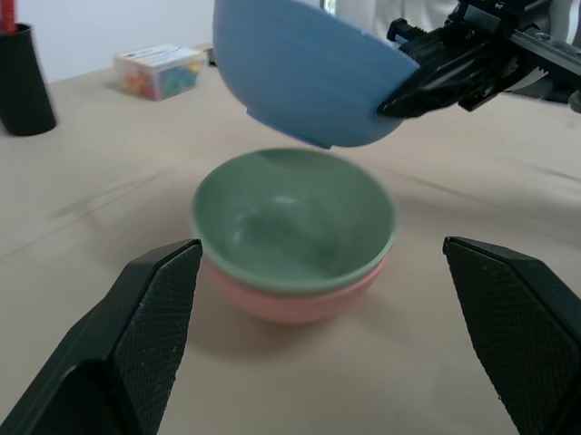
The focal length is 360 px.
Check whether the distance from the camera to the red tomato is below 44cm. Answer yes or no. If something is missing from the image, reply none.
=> none
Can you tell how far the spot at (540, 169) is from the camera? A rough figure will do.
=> 42cm
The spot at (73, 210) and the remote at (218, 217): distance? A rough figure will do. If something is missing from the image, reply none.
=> none
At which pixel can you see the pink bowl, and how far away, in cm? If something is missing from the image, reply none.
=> (291, 302), 20cm
